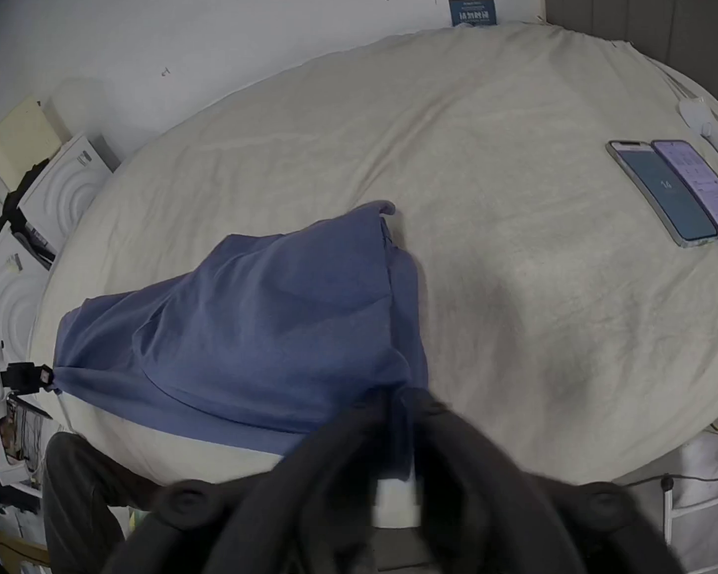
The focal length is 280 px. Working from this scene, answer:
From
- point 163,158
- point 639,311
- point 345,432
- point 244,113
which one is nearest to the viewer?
point 345,432

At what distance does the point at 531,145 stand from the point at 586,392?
0.234 metres

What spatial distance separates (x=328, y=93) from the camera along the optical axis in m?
0.439

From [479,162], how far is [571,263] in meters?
0.130

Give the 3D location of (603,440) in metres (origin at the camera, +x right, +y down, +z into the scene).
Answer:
(0.129, 0.088, 0.098)

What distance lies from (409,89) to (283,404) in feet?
1.408

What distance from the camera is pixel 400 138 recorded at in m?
0.280

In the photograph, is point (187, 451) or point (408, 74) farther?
point (408, 74)

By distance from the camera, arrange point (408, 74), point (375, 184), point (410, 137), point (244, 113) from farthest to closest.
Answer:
point (244, 113)
point (408, 74)
point (410, 137)
point (375, 184)

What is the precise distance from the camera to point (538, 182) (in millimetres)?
195

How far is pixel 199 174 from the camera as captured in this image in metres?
0.417

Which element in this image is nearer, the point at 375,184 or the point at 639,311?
the point at 639,311

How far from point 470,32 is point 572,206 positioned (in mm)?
748

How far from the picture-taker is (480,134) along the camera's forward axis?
0.247 m

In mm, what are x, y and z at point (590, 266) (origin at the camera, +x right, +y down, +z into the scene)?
(156, -12, 146)

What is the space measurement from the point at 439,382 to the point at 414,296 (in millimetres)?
54

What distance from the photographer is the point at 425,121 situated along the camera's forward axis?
28.3cm

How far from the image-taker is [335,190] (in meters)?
0.266

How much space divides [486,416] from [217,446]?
0.186 meters

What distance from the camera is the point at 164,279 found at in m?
0.294

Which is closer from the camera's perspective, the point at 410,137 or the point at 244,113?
the point at 410,137

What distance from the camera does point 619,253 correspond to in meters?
0.142

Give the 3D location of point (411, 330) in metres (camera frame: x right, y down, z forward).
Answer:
(0.030, 0.025, 0.159)
